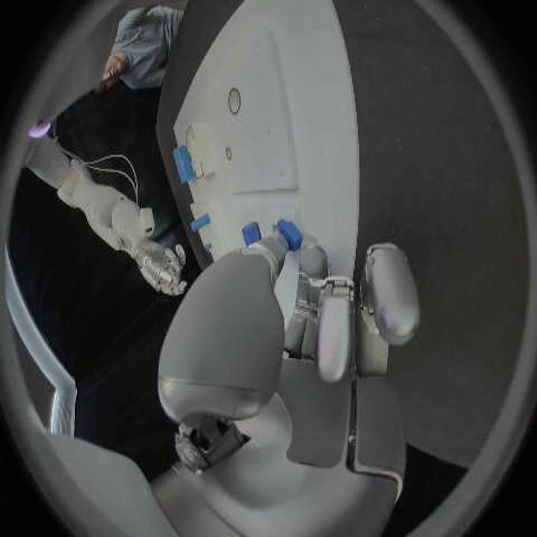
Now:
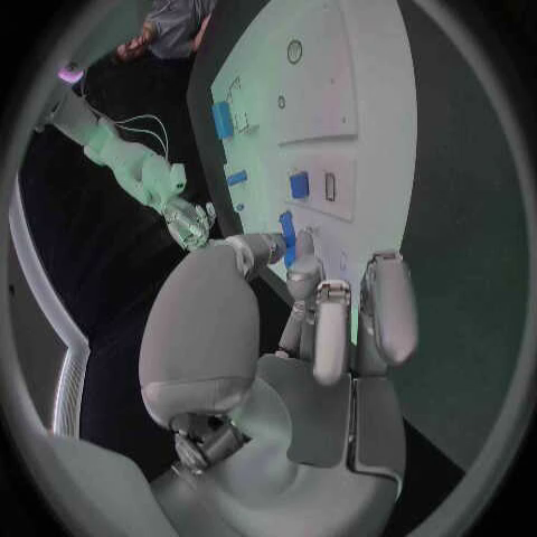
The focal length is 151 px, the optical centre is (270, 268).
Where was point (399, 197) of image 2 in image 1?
[346, 244]
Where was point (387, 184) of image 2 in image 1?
[332, 232]
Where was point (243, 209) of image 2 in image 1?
[211, 249]
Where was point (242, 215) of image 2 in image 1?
[212, 253]
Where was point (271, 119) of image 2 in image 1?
[223, 168]
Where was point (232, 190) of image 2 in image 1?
[200, 231]
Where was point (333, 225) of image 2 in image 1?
[288, 271]
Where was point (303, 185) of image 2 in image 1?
[256, 235]
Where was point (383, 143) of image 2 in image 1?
[324, 192]
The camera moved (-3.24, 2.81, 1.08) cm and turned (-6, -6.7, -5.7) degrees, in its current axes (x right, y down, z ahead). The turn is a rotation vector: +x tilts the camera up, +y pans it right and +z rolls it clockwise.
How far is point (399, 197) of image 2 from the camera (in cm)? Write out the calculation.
Match in image 1: (346, 244)
Lens distortion: too large to triangulate
Depth by eye ≈ 9.6 cm
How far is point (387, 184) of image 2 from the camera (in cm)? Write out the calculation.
Match in image 1: (332, 232)
Lens distortion: too large to triangulate
Depth by eye ≈ 10.0 cm
